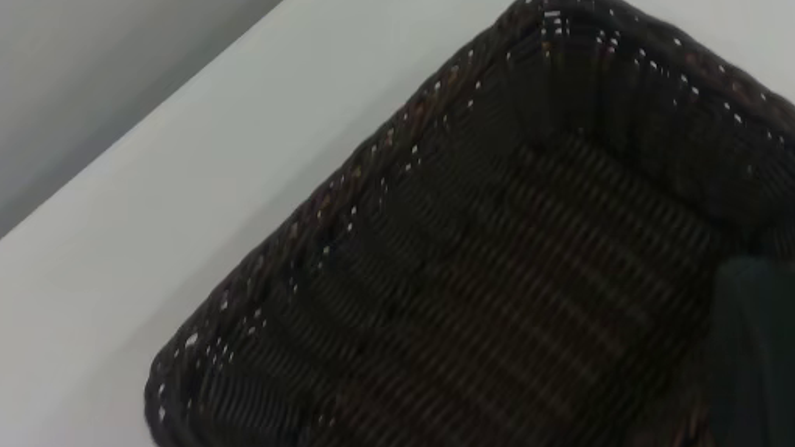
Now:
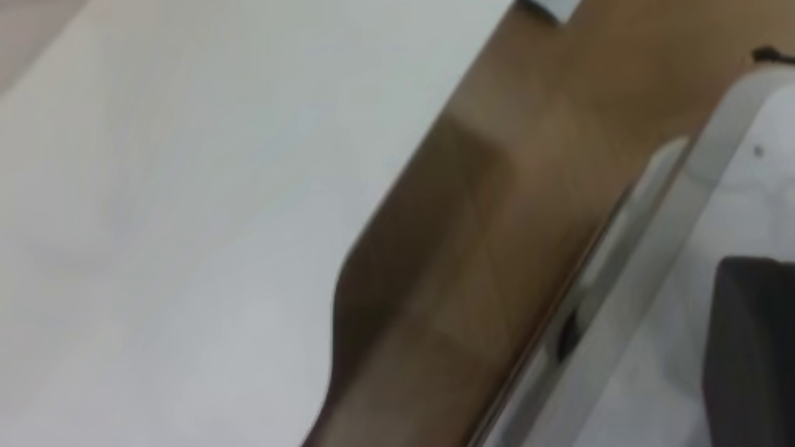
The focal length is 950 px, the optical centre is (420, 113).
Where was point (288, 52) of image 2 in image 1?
out of view
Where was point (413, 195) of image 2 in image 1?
out of view
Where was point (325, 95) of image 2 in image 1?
out of view
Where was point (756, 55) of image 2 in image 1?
out of view
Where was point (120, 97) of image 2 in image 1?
out of view
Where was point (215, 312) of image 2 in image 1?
out of view
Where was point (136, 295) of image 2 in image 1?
out of view
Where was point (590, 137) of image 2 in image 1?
out of view
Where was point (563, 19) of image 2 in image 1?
out of view
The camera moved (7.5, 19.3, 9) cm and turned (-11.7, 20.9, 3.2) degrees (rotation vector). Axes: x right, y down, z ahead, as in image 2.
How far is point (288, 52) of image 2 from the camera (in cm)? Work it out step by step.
In image 1: out of view, so can't triangulate
Depth ≈ 40.1 cm
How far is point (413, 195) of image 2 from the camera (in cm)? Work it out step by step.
In image 1: out of view, so can't triangulate
Depth ≈ 120.0 cm
